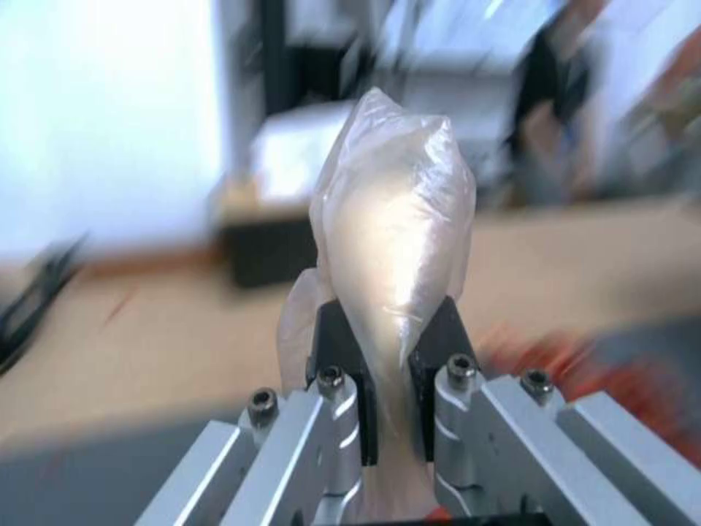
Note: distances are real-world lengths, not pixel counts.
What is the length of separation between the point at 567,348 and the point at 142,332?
15.76 inches

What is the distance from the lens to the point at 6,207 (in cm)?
41.9

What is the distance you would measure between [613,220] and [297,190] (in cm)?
48.1

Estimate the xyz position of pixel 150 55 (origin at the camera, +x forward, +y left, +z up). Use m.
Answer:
(0.359, 0.205, 0.162)

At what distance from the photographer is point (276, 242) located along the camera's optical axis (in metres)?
0.394

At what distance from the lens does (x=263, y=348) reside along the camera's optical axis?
32.9 centimetres

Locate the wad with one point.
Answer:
(394, 234)

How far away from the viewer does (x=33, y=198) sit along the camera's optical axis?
16.45 inches

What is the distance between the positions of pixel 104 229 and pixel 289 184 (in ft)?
0.769

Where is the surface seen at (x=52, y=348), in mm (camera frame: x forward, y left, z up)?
(323, 275, -56)

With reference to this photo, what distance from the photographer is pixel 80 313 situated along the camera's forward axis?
14.10 inches

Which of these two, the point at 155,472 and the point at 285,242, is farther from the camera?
the point at 285,242

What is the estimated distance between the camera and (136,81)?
368mm

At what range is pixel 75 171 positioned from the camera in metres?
0.407

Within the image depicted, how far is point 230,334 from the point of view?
340 millimetres

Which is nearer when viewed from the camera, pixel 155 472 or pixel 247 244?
pixel 155 472

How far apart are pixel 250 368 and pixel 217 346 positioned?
42 millimetres
